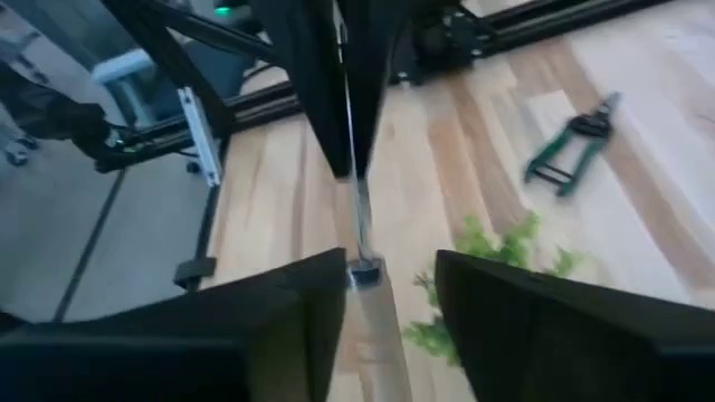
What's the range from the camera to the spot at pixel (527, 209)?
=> 38.4 centimetres from the camera.
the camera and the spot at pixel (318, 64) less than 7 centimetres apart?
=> nope
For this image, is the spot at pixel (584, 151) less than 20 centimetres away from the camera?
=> nope
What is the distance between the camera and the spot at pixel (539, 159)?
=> The depth is 39.9 centimetres.
